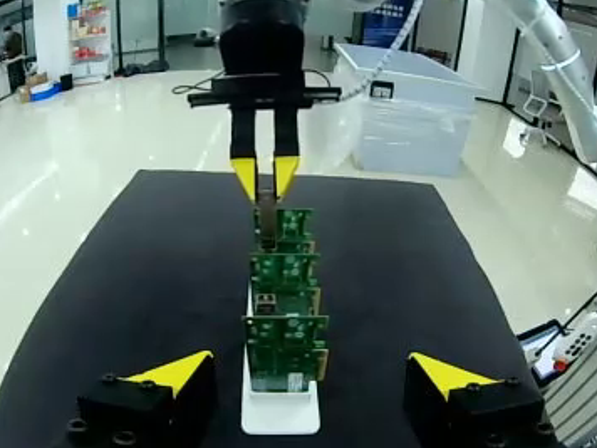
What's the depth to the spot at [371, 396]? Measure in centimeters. 35.4 cm
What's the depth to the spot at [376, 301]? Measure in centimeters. 47.8 cm
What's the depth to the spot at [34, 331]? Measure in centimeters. 37.4 cm
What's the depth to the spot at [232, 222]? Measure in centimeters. 62.0 cm
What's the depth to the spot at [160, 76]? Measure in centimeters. 510.9 cm
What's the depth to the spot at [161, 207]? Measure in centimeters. 64.9 cm
